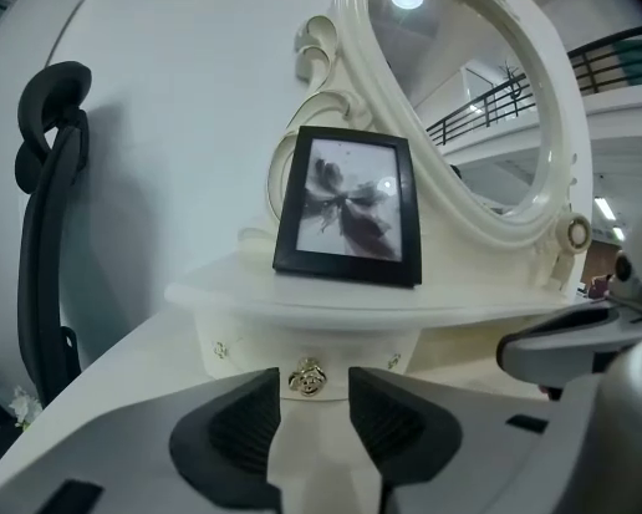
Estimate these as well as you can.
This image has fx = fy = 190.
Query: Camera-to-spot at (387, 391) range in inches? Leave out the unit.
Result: 2.7
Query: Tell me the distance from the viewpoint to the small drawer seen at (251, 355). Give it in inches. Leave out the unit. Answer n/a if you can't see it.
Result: 4.8
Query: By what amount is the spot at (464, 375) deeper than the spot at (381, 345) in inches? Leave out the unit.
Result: 1.2
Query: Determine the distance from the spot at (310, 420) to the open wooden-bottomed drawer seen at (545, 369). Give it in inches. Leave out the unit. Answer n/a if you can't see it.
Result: n/a
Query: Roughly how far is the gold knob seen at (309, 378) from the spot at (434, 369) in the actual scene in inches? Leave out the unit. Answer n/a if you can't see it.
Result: 5.9
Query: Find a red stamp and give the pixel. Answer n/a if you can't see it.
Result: n/a
